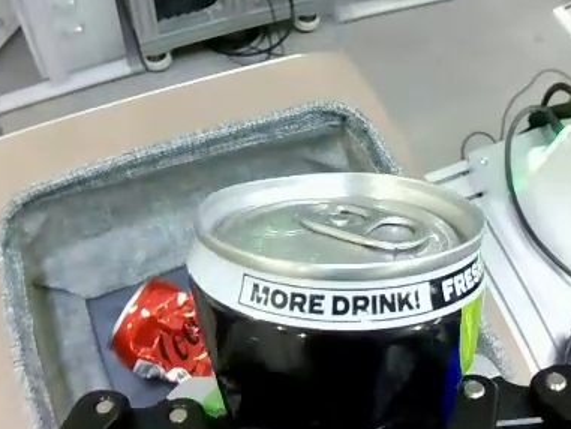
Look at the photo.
Query: If I'm looking through this camera, how far away is the spot at pixel (414, 332)? Give it in cm. Roughly is fine.
Result: roughly 10cm
Query: What's the straight distance from the spot at pixel (357, 246) over to the spot at pixel (11, 255)? Give it in cm. Roughly is fine.
Result: roughly 21cm
Query: Does the spot at pixel (466, 45) appear closer to the camera than the spot at pixel (357, 246) in this picture? Return a boolean.
Result: false
Query: Work out how far the spot at pixel (441, 26) is from the camera's viewpoint. Give it in cm. Roughly is fine.
Result: roughly 171cm
Query: Okay, how far behind the spot at pixel (561, 188) does the spot at pixel (445, 32) sit? Give it in cm. Roughly is fine.
Result: roughly 120cm
Query: Judging from the image, how far is the spot at pixel (445, 32) from the spot at pixel (466, 45)? Give it in cm. Roughly is fine.
Result: roughly 8cm
Query: What's the camera depth reading for the spot at pixel (11, 255)? Give it in cm. Roughly is fine.
Result: roughly 26cm
